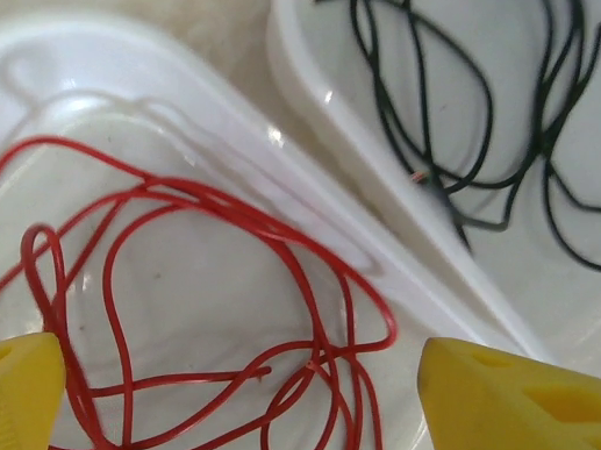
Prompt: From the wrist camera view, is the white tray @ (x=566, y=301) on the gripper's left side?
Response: no

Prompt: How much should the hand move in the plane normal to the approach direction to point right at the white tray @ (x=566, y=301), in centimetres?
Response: right 15.1, then down 6.5

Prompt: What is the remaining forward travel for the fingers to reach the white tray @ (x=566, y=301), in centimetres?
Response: 9.8

